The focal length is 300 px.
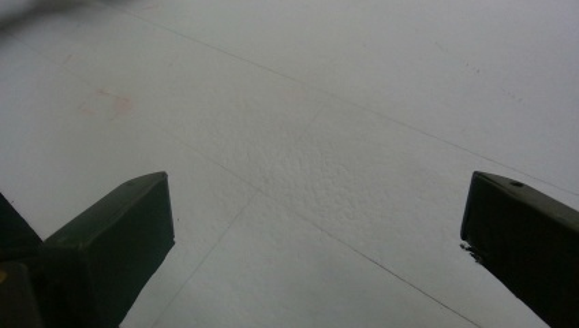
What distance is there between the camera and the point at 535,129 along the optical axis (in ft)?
0.630

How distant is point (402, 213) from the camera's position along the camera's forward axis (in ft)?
0.576

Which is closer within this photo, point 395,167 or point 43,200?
point 395,167

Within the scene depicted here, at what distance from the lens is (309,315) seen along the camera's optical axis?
0.155 m

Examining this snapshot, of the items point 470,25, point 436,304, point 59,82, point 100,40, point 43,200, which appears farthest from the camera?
point 100,40

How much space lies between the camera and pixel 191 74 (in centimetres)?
26.1

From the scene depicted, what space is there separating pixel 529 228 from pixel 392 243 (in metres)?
0.102

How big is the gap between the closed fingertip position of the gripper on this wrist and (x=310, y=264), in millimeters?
75

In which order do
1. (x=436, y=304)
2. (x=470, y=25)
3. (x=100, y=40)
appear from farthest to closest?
(x=100, y=40) > (x=470, y=25) > (x=436, y=304)

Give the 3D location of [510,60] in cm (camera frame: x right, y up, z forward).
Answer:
(16.7, 7.8, 22.2)

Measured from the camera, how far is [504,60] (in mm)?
223

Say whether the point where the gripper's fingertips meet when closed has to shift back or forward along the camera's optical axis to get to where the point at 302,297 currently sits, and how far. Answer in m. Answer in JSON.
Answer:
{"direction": "forward", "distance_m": 0.048}

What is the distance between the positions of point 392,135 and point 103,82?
0.259 meters

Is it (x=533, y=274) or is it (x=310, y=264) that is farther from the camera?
(x=310, y=264)

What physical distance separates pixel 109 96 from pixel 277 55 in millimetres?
154

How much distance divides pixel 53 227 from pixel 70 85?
0.479 feet

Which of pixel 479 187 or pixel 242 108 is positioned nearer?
pixel 479 187

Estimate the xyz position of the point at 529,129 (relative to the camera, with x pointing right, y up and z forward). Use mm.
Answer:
(157, 23, 192)

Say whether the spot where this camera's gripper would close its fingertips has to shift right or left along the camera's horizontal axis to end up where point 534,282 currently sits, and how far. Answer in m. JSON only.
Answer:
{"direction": "right", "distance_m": 0.050}

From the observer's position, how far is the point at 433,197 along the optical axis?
178mm

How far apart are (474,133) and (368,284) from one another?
12.3cm

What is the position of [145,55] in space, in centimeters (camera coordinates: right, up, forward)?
(-13.8, 10.4, 28.4)

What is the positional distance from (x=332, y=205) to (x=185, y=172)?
0.106 meters

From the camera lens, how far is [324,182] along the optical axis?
192mm

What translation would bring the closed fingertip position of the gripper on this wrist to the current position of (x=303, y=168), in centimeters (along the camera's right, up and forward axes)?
(0.1, 0.3, 8.7)

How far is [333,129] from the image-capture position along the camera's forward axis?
8.36 inches

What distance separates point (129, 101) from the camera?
0.837ft
